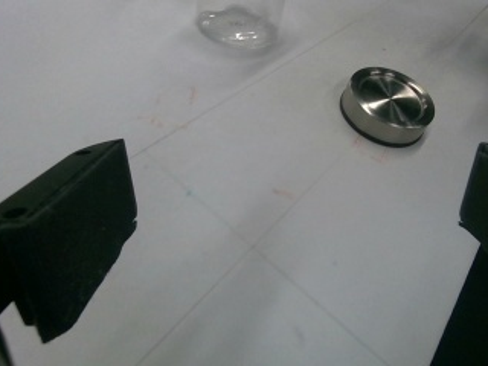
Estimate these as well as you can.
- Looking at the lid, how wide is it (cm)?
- roughly 6.8 centimetres
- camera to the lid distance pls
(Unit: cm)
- It's roughly 25.6 centimetres from the lens.
